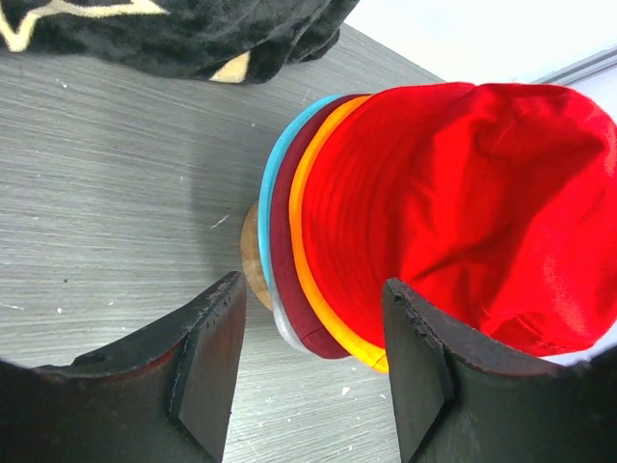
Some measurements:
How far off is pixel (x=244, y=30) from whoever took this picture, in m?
0.366 meters.
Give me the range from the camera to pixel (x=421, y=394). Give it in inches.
3.5 inches.
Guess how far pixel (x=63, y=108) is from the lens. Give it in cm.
34.9 centimeters.
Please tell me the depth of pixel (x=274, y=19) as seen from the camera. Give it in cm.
36.9 centimeters.
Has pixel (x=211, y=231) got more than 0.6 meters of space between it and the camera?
Nope.
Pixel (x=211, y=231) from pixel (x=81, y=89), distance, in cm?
16.7 centimeters.
